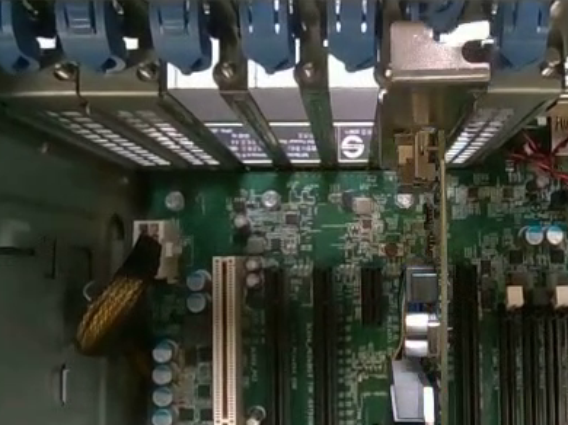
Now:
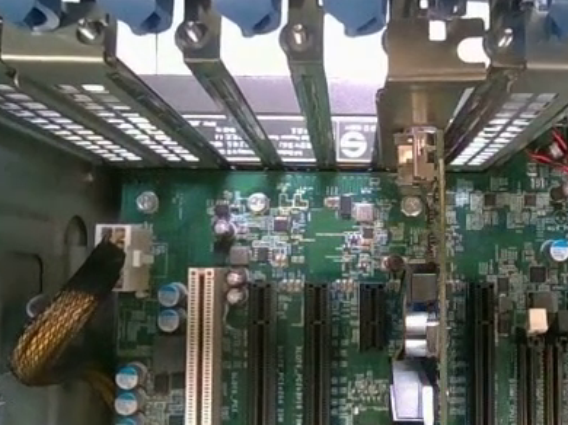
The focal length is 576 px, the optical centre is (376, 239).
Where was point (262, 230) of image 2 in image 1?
[275, 223]
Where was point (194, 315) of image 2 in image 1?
[218, 297]
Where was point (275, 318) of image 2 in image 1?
[288, 299]
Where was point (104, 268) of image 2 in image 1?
[148, 257]
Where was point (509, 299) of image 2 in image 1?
[491, 278]
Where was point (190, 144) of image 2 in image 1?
[213, 151]
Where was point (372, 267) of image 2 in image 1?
[370, 253]
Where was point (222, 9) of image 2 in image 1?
[250, 55]
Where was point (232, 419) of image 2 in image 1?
[252, 387]
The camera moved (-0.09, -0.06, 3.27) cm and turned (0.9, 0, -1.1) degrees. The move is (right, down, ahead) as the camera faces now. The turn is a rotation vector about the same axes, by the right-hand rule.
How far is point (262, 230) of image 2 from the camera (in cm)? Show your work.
In image 1: (275, 223)
Lens distortion: small
With the camera's turn undone = (275, 223) rotated by (-0.9, 0, 1.1) degrees = (275, 230)
Parallax in x = 275 - 262 = 13 px
Pixels from centre = 275 - 376 = -101 px
Depth = (focal length * move right - pixels from centre * move ahead) / parallax = (576 * (-0.09) - (-101) * 3.27) / 13 = (-51.84 - (-330.27)) / 13 = 278.43 / 13 = 21.4 cm
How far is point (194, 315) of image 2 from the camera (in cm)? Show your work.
In image 1: (218, 297)
Lens distortion: small
With the camera's turn undone = (218, 297) rotated by (-0.9, 0, 1.1) degrees = (217, 303)
Parallax in x = 217 - 194 = 23 px
Pixels from centre = 217 - 376 = -159 px
Depth = (focal length * move right - pixels from centre * move ahead) / parallax = (576 * (-0.09) - (-159) * 3.27) / 23 = (-51.84 - (-519.93)) / 23 = 468.09 / 23 = 20.4 cm
